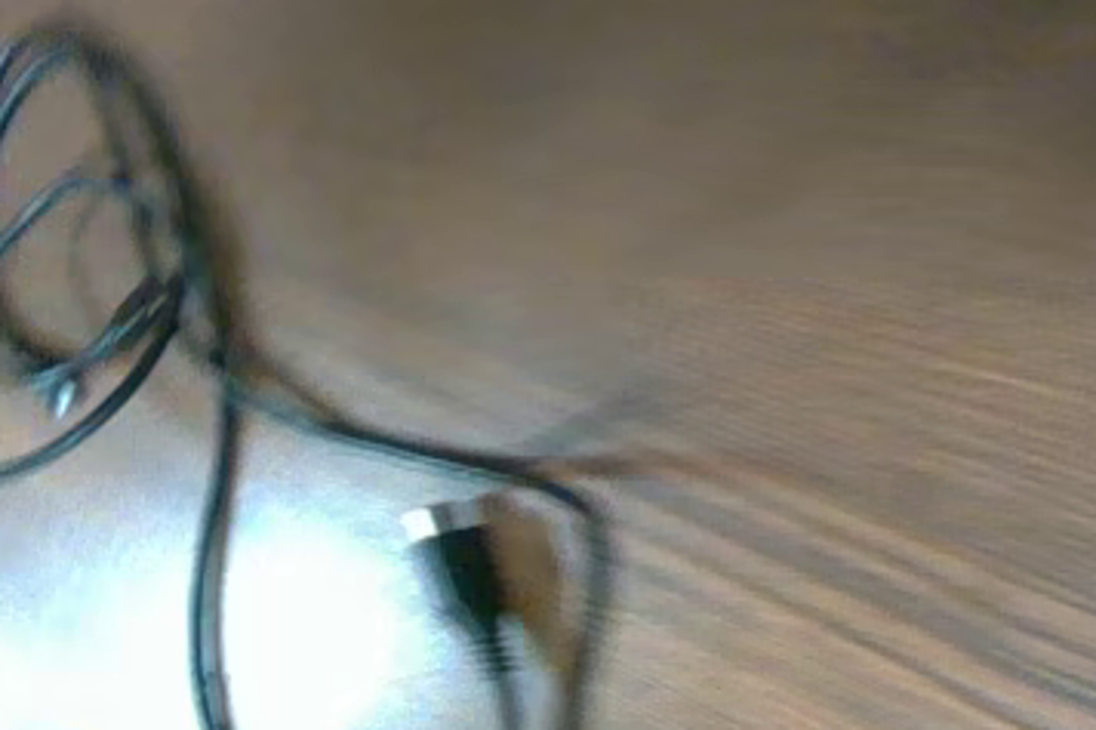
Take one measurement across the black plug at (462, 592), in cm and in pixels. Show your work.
Real size ≈ 4.4 cm
Endpoints: (441, 503), (477, 650)
Size in pixels = √((477 - 441)² + (650 - 503)²) = 151 px
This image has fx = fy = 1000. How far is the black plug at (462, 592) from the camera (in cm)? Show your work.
Depth = focal length × real size / size in pixels = 1000 × 4.4 / 151 = 29.1 cm
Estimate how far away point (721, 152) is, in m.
0.252
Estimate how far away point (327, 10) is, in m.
0.332
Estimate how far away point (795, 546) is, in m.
0.242
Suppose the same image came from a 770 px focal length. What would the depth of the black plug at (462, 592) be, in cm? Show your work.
Depth = focal length × real size / size in pixels = 770 × 4.4 / 151 = 22.4 cm
